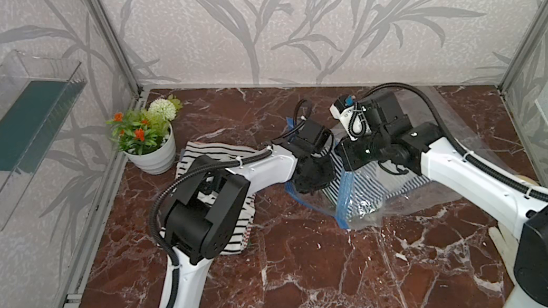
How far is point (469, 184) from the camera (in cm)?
54.6
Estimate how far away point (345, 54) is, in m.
1.185
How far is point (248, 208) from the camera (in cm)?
90.7
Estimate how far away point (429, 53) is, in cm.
119.1
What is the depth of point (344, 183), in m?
0.841
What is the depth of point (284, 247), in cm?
90.7
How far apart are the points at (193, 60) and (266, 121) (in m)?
0.298
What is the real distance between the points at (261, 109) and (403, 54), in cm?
46.8
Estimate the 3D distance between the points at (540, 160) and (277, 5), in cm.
86.4
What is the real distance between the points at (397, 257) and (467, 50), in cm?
66.5
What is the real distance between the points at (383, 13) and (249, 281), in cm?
76.9
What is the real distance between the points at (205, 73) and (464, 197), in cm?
90.3
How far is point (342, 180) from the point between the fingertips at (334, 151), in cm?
6.9
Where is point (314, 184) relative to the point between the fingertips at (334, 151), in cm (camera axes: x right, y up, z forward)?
-4.3, -7.7, 2.4
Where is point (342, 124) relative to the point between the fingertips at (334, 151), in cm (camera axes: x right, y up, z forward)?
1.1, 6.1, -8.4
